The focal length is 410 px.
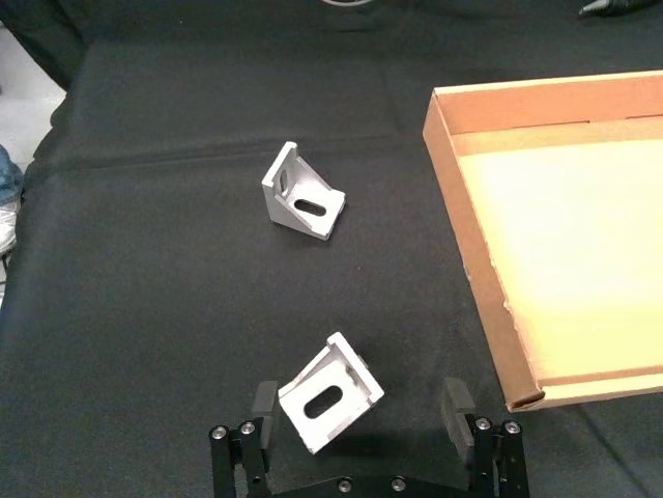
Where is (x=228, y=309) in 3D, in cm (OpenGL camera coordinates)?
(-6.0, -3.5, -23.8)

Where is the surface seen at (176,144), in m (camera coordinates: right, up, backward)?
(-0.113, 0.077, -0.297)

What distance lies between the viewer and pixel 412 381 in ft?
0.722

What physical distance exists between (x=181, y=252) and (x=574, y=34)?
0.386 meters

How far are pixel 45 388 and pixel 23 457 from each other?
32mm

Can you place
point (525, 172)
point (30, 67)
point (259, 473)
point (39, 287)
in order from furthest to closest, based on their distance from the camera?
point (30, 67)
point (525, 172)
point (39, 287)
point (259, 473)

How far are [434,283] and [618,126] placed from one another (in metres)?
0.206

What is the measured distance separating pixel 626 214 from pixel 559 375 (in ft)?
0.418

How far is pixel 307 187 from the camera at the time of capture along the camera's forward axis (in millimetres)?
266

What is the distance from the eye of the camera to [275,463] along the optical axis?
0.664ft

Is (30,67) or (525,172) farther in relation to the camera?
(30,67)

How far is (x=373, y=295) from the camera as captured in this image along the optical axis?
24.3 cm

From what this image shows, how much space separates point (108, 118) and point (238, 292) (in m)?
0.183

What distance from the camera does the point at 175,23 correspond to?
1.193 feet

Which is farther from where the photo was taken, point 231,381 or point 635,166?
point 635,166

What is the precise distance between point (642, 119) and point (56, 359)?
435mm

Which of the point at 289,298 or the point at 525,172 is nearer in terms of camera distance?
the point at 289,298

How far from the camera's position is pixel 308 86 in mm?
327

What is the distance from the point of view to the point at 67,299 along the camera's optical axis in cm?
24.1

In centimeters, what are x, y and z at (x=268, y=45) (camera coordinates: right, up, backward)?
(-5.3, 17.7, -35.1)

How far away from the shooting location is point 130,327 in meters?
0.233

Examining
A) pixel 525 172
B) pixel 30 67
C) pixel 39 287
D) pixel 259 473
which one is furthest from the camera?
pixel 30 67

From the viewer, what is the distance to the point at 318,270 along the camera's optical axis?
0.251m
